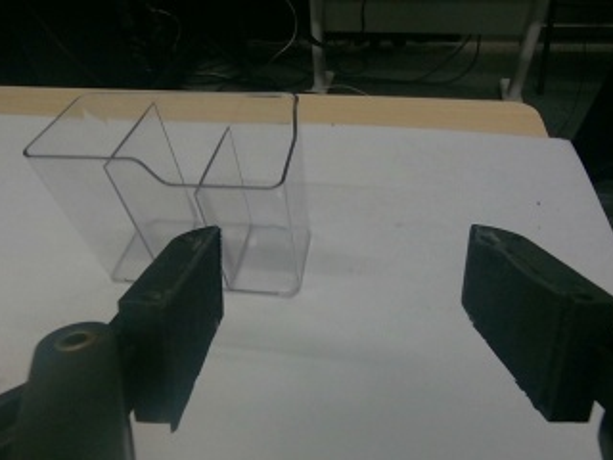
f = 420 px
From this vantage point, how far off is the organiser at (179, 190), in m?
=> About 0.202 m.
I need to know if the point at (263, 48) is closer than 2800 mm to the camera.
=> yep
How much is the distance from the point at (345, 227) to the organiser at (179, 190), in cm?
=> Best guess: 12.5 cm.
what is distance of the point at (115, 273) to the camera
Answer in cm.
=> The point at (115, 273) sits about 26.6 cm away.
